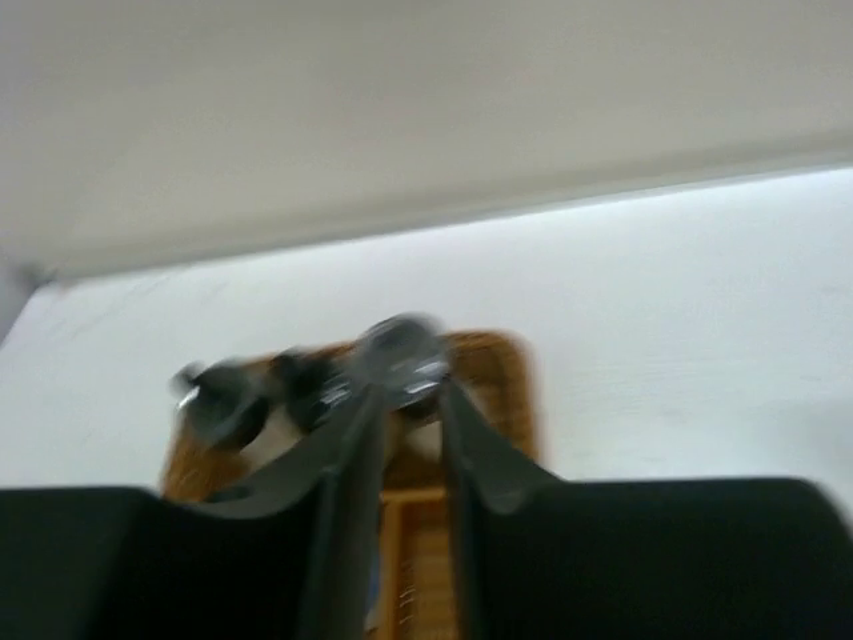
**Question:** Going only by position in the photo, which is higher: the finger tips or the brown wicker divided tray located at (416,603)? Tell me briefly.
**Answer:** The finger tips are higher in the photo.

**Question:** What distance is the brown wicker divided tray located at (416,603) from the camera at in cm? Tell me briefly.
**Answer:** It's about 36.4cm away.

